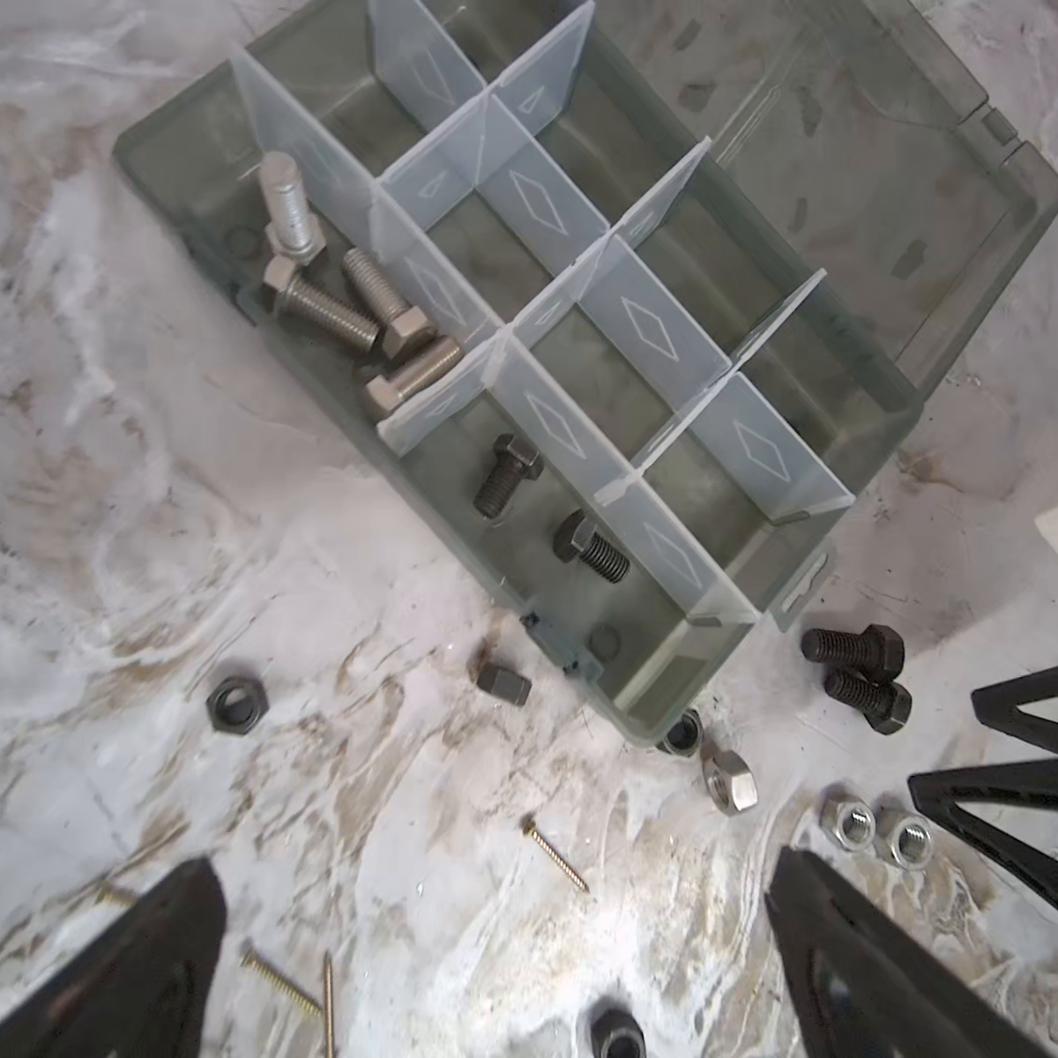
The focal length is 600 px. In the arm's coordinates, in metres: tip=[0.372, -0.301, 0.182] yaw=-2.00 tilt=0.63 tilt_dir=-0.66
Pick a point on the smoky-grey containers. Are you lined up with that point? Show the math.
Smoky-grey containers: pixel (651, 707)
Where the gripper would land, going straight down: (432, 740)
Offset right in the image ~ 0.090 m
Offset up in the image ~ 0.013 m
Image right, in the arm's axes = (cos(yaw), sin(yaw)) = (cos(-2.00), sin(-2.00)) = (-0.416, -0.909)
Image up, in the arm's axes = (-sin(yaw), cos(yaw)) = (0.909, -0.416)
Move = offset right * image right + offset up * image up = 0.090 * (-0.416, -0.909) + 0.013 * (0.909, -0.416) = (-0.026, -0.087) m
Goal = tip + move = (0.372, -0.301) + (-0.026, -0.087) = (0.346, -0.388) m
Length of the move = sqrt((-0.026)**2 + (-0.087)**2) = 0.091 m
Lined up (within 0.02 m)? 0.091 >= 0.02, so no
